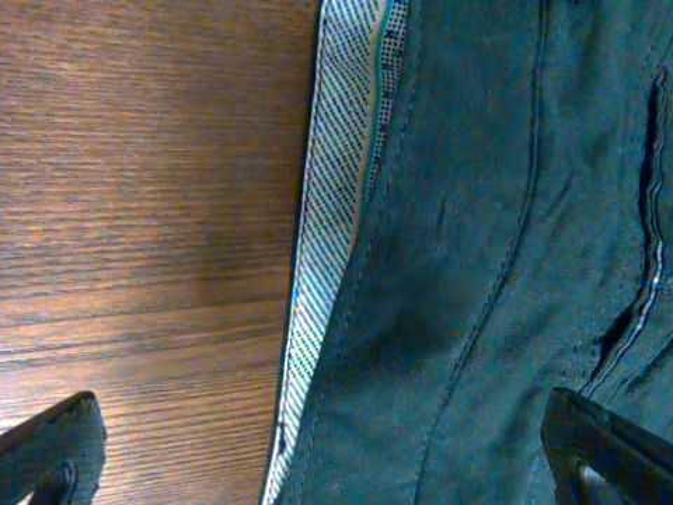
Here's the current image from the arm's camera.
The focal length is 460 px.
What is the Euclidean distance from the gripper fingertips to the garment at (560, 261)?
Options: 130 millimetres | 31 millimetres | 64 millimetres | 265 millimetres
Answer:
130 millimetres
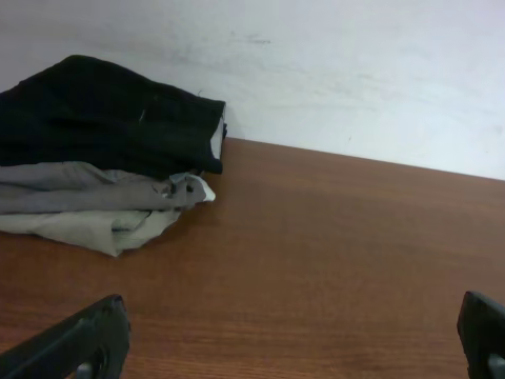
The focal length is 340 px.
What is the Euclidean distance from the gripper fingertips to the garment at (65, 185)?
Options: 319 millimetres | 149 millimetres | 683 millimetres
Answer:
319 millimetres
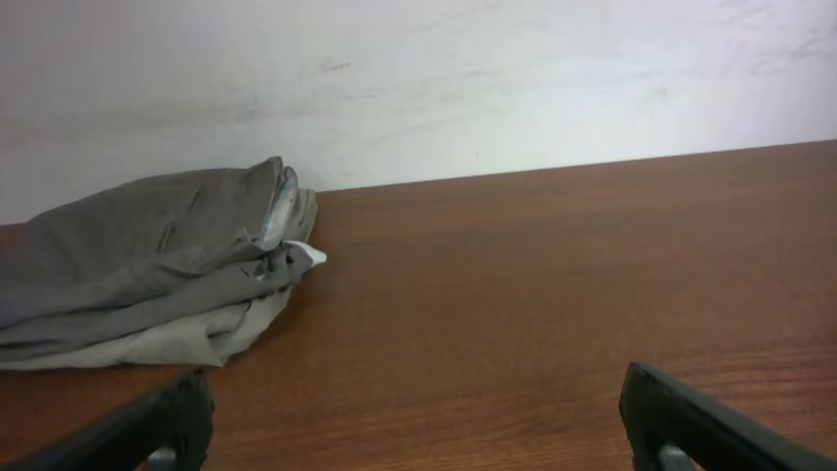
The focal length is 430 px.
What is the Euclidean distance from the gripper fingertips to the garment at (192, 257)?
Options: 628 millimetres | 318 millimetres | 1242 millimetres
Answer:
318 millimetres
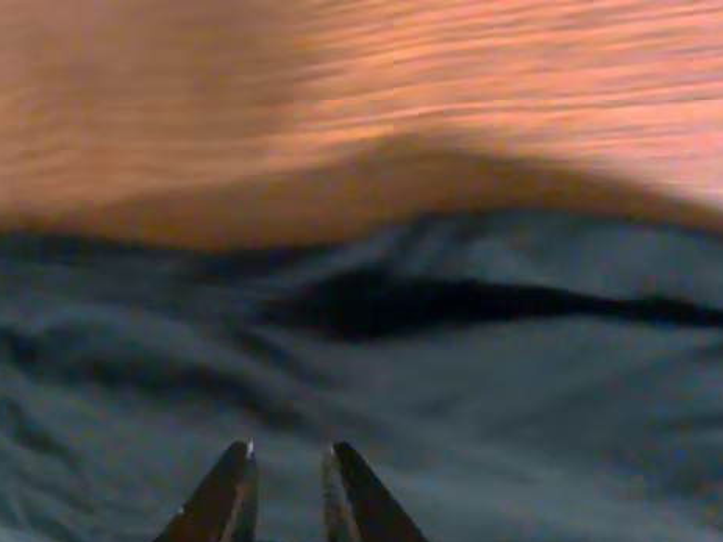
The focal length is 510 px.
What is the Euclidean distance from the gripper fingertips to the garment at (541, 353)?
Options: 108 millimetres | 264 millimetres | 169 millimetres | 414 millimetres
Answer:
108 millimetres
